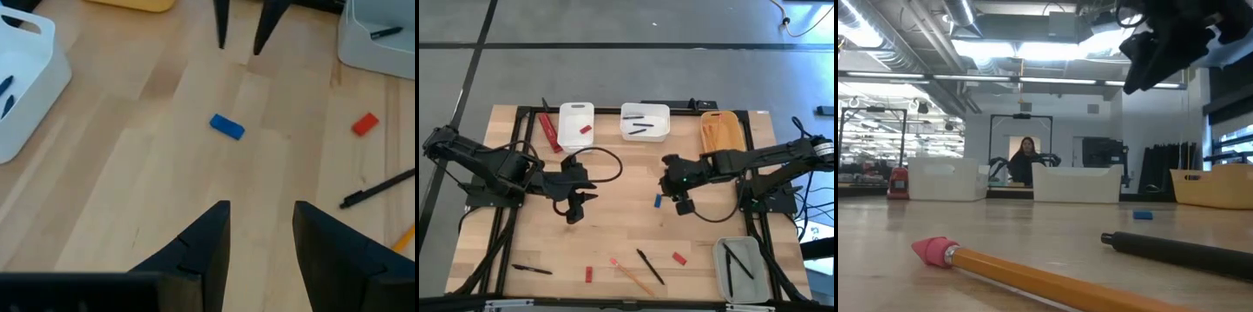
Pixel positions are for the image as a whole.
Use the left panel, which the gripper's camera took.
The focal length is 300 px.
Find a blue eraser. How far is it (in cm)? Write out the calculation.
Location: (227, 127)
Endpoints: (211, 119), (243, 135)
Span in the image = sqrt((243 - 211)**2 + (135 - 119)**2) = 36 px
True span ~ 5.1 cm
Distance from the camera = focal length * true span / span in the image = 300 * 5.1 / 36 = 42.5 cm
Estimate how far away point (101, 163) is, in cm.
39.5
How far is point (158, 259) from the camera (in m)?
0.064
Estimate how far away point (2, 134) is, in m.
0.354
